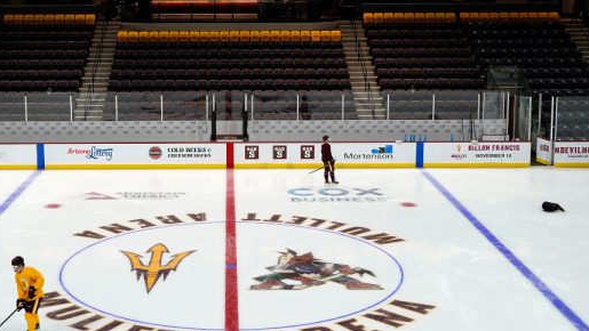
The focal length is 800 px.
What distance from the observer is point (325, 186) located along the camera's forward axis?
66.9 feet

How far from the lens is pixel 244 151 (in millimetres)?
22783

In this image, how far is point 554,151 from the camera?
23.5 m

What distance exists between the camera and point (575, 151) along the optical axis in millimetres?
23410

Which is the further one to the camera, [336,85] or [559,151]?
[336,85]

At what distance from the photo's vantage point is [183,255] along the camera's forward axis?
1391 centimetres

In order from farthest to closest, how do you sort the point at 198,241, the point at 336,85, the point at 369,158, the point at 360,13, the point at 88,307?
the point at 360,13 → the point at 336,85 → the point at 369,158 → the point at 198,241 → the point at 88,307

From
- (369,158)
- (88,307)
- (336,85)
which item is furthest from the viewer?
(336,85)

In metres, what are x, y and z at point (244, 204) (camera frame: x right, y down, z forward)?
(-1.14, 0.89, 18.10)

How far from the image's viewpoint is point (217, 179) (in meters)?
21.1

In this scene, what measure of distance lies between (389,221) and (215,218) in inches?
142

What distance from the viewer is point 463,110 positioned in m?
24.6

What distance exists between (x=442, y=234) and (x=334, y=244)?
2358 mm

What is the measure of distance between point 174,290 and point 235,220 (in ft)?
15.1

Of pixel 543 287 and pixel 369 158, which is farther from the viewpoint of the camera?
pixel 369 158

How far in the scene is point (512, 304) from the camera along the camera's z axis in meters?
11.8

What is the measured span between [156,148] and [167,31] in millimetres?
11335

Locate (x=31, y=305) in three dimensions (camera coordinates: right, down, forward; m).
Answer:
(-3.27, 1.75, 9.84)

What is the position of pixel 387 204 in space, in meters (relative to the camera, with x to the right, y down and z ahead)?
(2.09, 0.89, 18.34)

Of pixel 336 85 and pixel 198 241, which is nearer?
pixel 198 241

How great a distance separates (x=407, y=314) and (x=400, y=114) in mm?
13682

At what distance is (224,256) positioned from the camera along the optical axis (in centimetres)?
1394

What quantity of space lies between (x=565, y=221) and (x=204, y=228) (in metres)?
7.41
